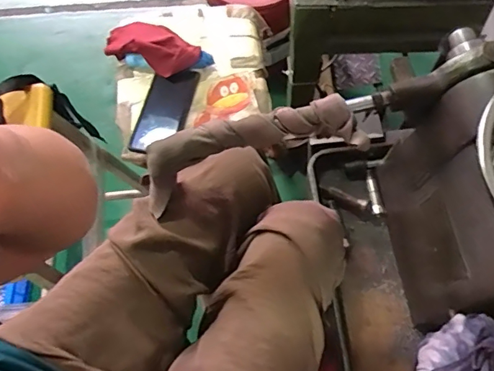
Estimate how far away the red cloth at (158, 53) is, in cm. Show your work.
Opposite edges: (110, 32), (196, 63)
True size ≈ 15.8 cm
Size in pixels = √((196 - 110)² + (63 - 32)²) = 91 px
Focal length ≈ 460 px
Distance = focal length × true size / size in pixels = 460 × 15.8 / 91 = 79.9 cm
